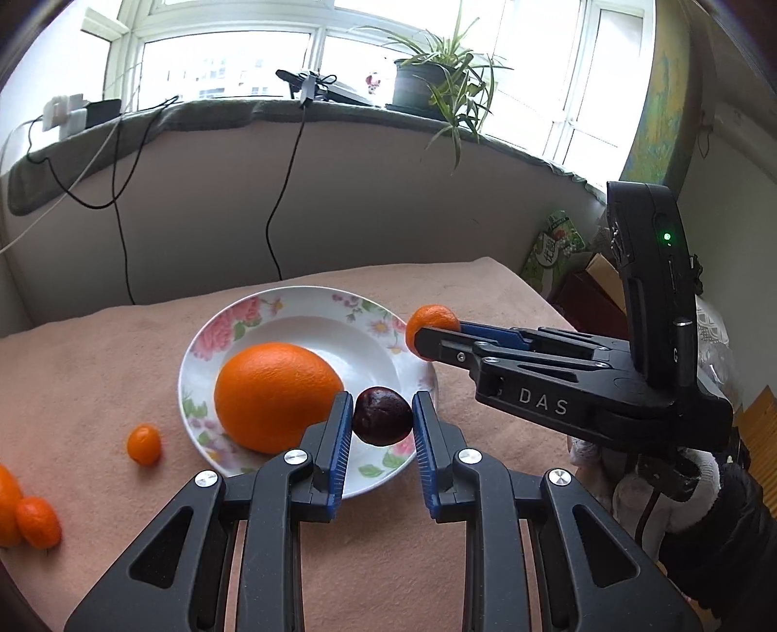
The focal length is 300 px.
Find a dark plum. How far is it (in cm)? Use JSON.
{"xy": [382, 416], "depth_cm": 11.0}
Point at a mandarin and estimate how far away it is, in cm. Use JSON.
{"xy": [430, 321], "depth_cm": 19.0}
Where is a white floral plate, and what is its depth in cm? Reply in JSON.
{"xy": [311, 304], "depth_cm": 25.5}
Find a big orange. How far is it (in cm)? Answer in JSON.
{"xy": [277, 394], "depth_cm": 14.0}
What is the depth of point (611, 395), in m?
0.080
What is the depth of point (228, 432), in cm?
14.5
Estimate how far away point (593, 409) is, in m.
0.083
